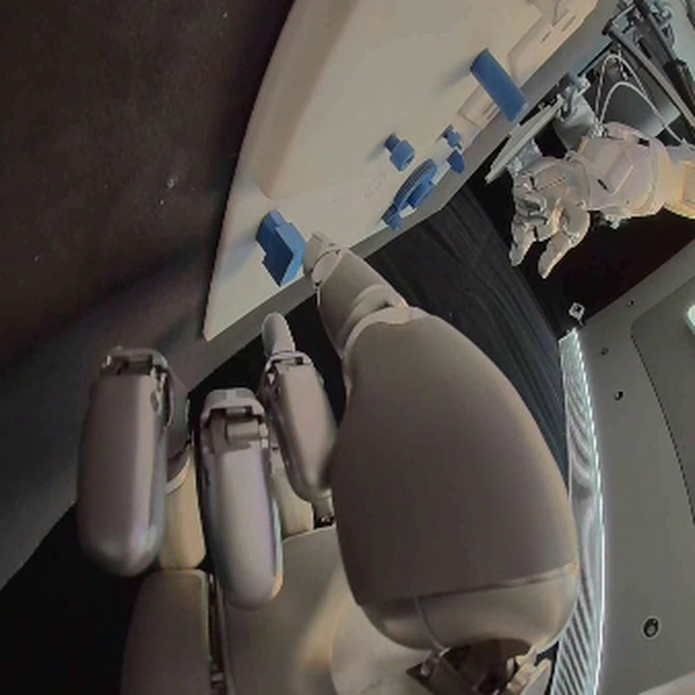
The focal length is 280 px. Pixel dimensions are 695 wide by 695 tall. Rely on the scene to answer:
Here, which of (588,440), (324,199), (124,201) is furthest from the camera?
(588,440)

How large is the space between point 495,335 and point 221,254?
157.8 cm

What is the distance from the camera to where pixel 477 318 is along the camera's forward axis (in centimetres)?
136.3

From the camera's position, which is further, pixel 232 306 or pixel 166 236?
pixel 232 306

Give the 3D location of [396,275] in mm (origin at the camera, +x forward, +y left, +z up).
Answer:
(1090, -198, 234)

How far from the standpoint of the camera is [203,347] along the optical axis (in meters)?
0.195

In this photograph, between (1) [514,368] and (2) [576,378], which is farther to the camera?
(2) [576,378]

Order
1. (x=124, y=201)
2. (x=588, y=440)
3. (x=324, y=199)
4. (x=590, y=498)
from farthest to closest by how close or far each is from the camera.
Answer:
(x=588, y=440)
(x=590, y=498)
(x=324, y=199)
(x=124, y=201)

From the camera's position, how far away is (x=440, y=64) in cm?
10.4

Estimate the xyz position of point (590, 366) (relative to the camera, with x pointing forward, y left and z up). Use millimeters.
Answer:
(1929, -2210, -111)

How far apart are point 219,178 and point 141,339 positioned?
0.078 meters

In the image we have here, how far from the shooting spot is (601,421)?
4.819 feet

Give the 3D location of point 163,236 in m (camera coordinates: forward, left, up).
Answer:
(0.093, 0.073, 0.036)

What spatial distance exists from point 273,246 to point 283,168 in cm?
4.3

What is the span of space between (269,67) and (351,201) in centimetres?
13.5

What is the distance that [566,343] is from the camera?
2.341 m

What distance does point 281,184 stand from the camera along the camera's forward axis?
0.322 ft

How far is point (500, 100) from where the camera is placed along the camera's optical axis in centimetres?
12.1

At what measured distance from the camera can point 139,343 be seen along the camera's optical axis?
0.395 ft

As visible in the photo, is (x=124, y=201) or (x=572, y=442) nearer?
(x=124, y=201)

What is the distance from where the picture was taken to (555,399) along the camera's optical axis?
5.570 feet

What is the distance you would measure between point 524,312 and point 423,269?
1.298 meters

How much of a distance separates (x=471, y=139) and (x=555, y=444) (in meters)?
1.721
